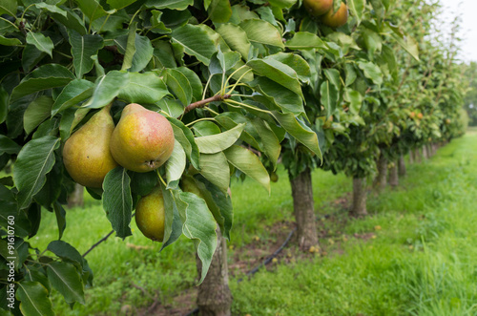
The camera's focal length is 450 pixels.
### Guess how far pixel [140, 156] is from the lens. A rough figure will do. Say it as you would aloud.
Forty-eight centimetres.

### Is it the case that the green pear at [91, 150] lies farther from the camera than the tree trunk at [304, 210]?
No.

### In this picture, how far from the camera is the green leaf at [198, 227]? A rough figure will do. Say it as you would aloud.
Fifty centimetres.

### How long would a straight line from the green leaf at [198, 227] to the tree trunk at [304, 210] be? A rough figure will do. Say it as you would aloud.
Two hundred twenty-nine centimetres.

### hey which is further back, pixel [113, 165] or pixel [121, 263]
Pixel [121, 263].

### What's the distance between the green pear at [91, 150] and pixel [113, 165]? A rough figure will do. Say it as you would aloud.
Three centimetres.

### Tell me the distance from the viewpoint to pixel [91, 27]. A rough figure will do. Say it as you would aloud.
Fifty-eight centimetres.

